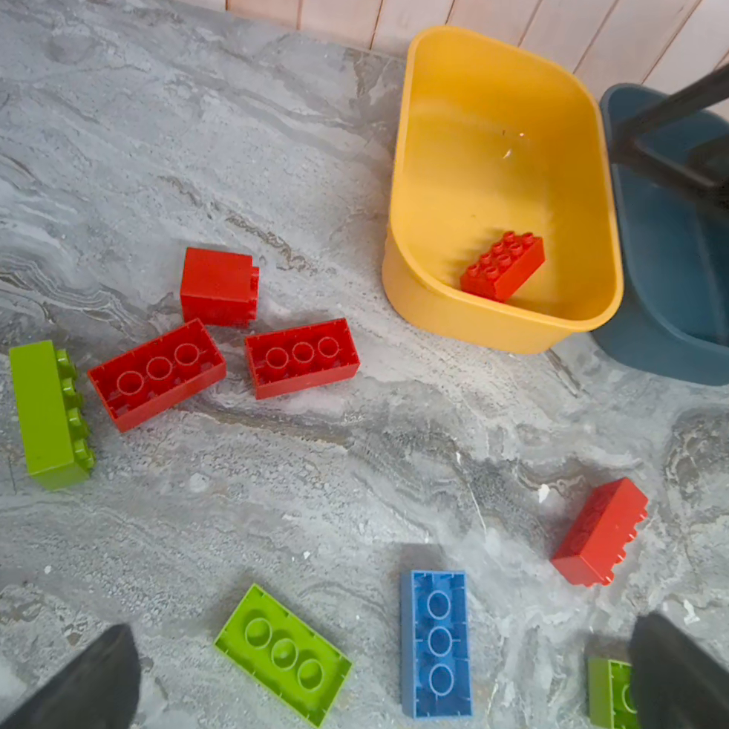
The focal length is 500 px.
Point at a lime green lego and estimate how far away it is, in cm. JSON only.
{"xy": [267, 640], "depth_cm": 24.4}
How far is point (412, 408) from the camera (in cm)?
32.9
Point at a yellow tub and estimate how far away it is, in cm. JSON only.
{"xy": [499, 157], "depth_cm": 44.3}
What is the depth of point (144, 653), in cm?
24.0
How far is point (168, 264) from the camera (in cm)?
32.4
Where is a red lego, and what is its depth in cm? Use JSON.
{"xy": [173, 368], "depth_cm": 27.7}
